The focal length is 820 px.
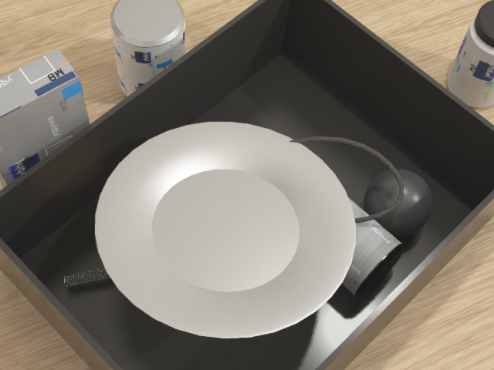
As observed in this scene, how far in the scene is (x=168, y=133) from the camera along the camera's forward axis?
0.77 meters

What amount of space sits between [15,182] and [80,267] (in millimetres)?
128

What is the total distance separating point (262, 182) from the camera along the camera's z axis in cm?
76.1

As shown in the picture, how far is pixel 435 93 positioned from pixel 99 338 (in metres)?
0.39

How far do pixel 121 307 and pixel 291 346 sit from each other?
6.48 inches

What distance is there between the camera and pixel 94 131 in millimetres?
743

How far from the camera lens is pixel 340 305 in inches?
31.17

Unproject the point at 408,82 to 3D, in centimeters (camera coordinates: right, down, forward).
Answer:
(15.8, -10.1, 80.4)

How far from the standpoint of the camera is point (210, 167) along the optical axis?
76.5 cm

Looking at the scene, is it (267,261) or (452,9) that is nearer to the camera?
(267,261)

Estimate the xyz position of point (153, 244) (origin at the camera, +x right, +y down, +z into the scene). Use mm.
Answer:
(-80, 52, 711)

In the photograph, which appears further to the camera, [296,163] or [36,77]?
[296,163]

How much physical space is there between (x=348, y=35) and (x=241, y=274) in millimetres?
282

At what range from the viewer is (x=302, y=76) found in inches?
36.24

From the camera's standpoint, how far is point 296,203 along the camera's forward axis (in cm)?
74.8

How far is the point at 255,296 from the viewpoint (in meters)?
0.68

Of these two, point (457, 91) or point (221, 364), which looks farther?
point (457, 91)

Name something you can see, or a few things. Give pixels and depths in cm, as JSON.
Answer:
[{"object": "can", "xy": [146, 39], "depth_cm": 80.1}]
